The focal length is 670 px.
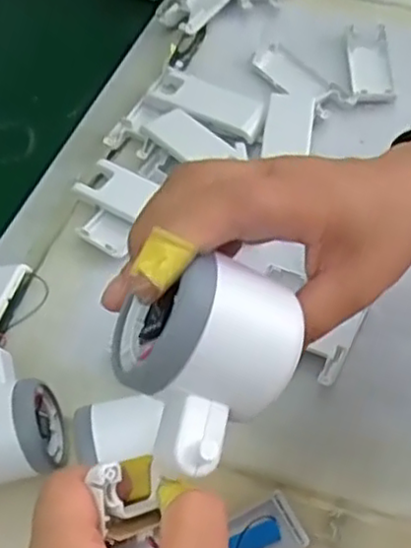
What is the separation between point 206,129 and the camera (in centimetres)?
56.5

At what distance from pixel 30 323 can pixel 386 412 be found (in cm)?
25.4

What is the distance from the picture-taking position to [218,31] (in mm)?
661

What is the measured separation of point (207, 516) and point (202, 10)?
0.529 m

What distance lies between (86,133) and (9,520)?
0.321m

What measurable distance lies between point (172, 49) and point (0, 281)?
28.0 cm

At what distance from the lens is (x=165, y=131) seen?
0.560m

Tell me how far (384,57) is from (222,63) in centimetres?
14.6

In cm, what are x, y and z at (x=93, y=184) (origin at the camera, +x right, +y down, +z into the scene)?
(-8.5, -6.6, 56.1)

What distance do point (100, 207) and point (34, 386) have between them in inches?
6.67

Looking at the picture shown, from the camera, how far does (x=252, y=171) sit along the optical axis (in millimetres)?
252

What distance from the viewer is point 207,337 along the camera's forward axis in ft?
0.783

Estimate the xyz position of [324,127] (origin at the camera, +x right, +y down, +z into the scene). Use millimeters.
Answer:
(103, -121, 584)

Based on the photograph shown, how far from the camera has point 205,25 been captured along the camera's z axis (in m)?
0.654

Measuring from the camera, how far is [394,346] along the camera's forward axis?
445mm

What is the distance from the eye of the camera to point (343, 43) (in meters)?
0.633

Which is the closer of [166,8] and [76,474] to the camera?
[76,474]

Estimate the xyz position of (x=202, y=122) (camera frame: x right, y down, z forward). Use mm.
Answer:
(1, -119, 573)

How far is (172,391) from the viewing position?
0.782 ft
